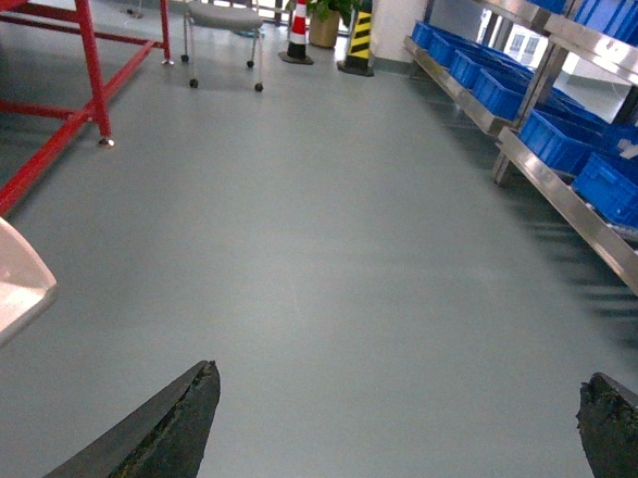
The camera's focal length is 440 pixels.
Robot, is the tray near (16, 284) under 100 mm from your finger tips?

no

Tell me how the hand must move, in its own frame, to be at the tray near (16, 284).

left: 168 mm; down: 37 mm; forward: 93 mm

